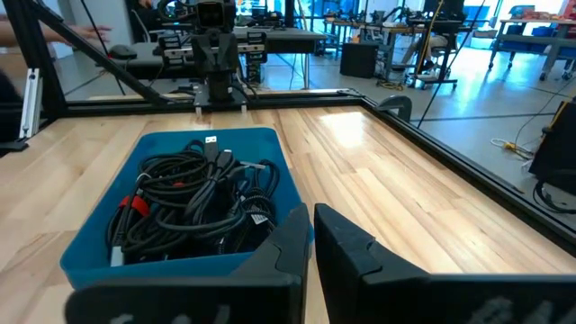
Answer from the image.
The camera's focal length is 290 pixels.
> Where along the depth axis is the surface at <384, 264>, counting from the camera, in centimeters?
6.3
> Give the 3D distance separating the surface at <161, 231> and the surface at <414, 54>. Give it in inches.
210.3
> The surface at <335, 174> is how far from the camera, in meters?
0.457
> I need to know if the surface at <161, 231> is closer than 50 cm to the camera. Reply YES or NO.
YES
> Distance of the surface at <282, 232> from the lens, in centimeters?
7.9
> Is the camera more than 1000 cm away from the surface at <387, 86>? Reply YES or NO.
NO
